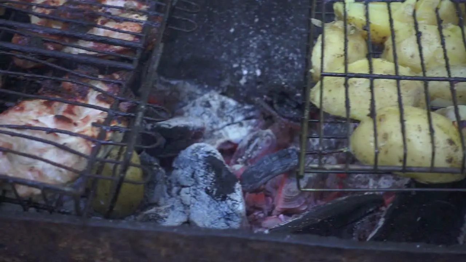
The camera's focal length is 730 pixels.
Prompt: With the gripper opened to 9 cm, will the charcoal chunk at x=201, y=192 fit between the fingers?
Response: Yes

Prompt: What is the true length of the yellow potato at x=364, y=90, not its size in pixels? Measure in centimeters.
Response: Physically, the yellow potato at x=364, y=90 is about 7.7 cm in length.

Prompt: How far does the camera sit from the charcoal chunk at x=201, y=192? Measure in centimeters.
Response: Relative to the camera, the charcoal chunk at x=201, y=192 sits at a depth of 56.5 cm.

